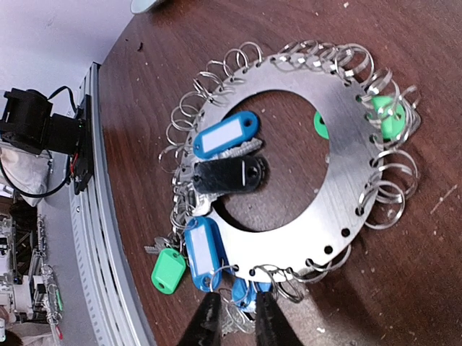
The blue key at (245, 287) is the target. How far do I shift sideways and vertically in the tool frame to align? 0.005m to the right; 0.026m down
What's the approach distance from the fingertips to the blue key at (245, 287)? 0.029m
